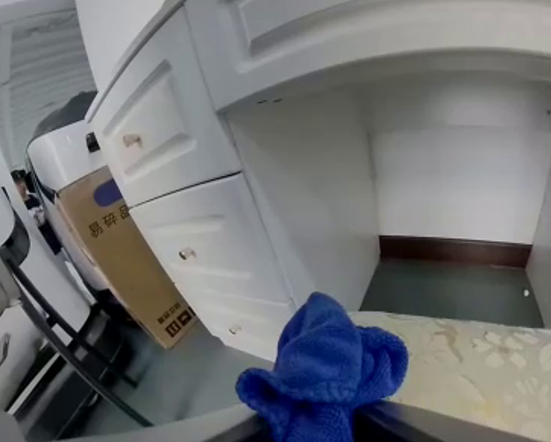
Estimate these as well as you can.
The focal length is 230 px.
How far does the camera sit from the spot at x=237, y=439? 5.3cm.
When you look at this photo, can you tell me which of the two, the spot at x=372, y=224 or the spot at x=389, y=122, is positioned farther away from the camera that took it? The spot at x=372, y=224 is more distant.
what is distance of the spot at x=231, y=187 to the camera The camera is 31.7cm from the spot at x=231, y=187.
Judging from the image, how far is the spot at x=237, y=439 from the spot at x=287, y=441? Just about 1.8cm.
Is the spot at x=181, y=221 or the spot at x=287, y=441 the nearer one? Going with the spot at x=287, y=441.
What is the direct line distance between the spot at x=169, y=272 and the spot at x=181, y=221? About 22.9cm apart.
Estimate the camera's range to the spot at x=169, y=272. Close to 58.0cm.
